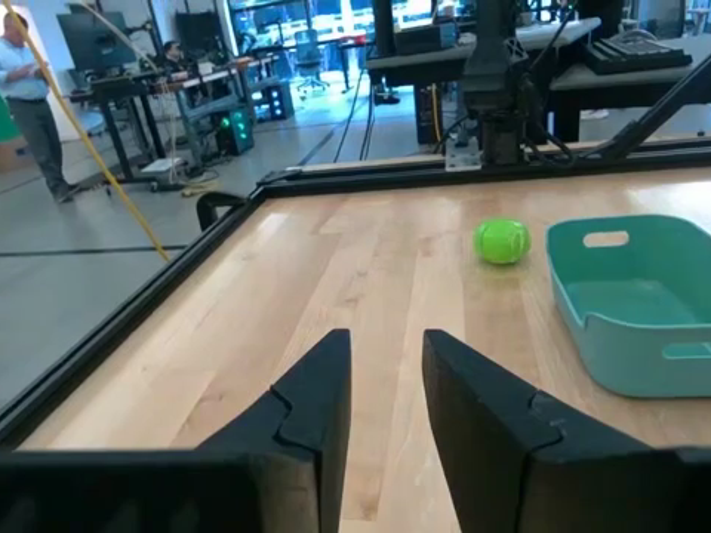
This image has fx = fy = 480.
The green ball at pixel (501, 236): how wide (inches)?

2.0 inches

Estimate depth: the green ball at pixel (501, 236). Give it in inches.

17.2 inches

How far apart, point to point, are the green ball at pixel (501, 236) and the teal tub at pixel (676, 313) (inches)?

5.8 inches

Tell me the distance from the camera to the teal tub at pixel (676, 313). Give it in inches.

13.5 inches

